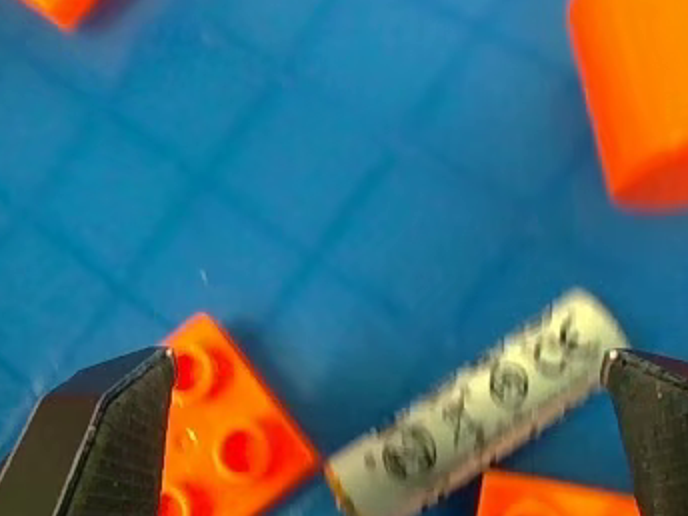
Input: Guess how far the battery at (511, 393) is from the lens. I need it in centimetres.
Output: I'd estimate 11.5cm.
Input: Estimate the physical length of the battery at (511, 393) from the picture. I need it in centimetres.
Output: It's about 4.9cm long.
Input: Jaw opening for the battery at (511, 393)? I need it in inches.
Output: Maybe 0.6in.
